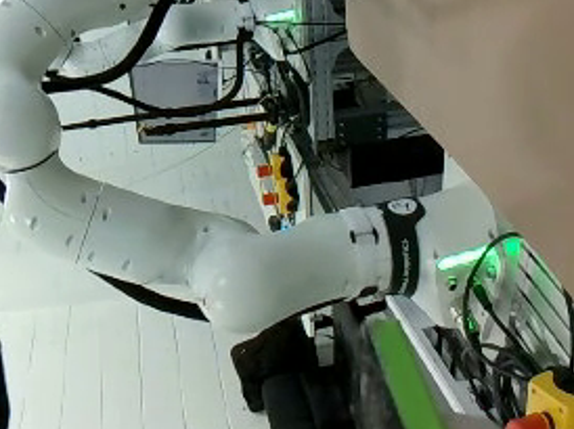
depth order the spot at pixel (505,166) vs the spot at pixel (311,381) - farther: spot at pixel (311,381)
the spot at pixel (72,394) depth estimate (m): 2.90
further back: the spot at pixel (256,367) or the spot at pixel (164,172): spot at pixel (164,172)
